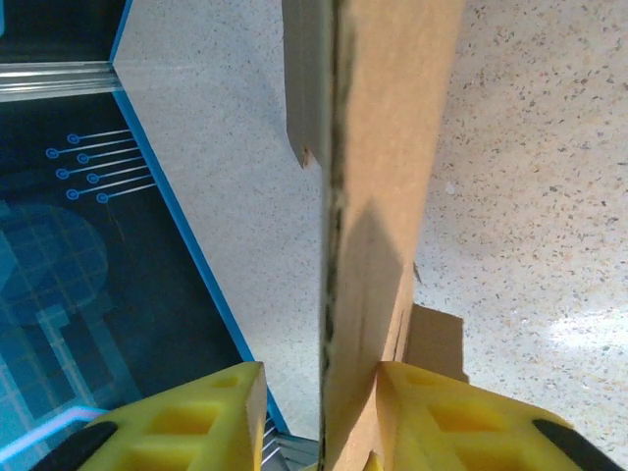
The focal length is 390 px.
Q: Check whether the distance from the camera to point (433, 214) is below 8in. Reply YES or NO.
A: NO.
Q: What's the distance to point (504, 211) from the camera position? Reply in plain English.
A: Point (504, 211) sits about 11.1in away.
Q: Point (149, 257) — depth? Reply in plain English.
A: Roughly 26.1in from the viewpoint.
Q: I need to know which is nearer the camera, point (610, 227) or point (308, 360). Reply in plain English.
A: Point (610, 227) is nearer.
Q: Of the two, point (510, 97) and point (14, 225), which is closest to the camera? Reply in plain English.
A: Going with point (510, 97).
